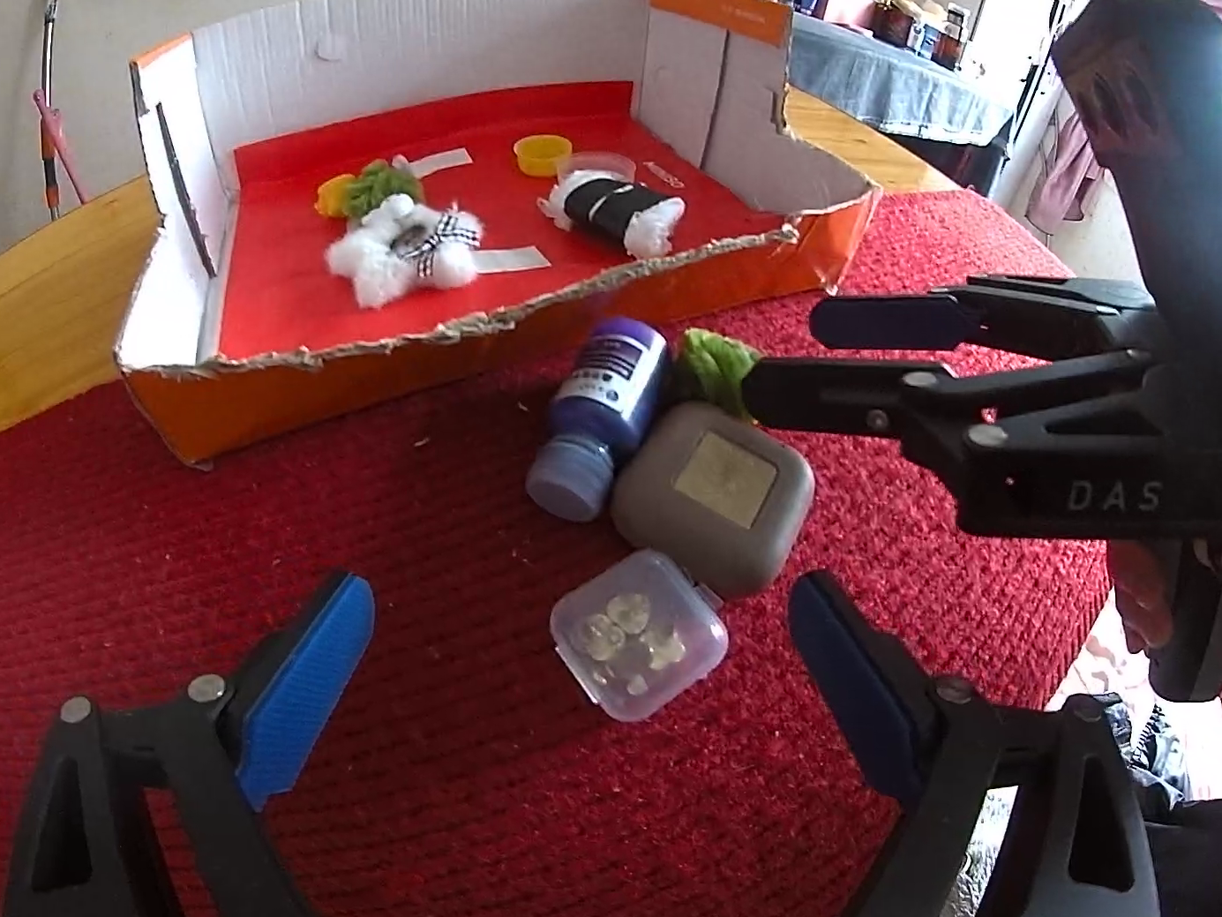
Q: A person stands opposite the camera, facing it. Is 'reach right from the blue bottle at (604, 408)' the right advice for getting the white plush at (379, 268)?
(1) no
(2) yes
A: (2)
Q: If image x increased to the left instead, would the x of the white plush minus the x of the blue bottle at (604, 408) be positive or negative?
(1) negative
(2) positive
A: (2)
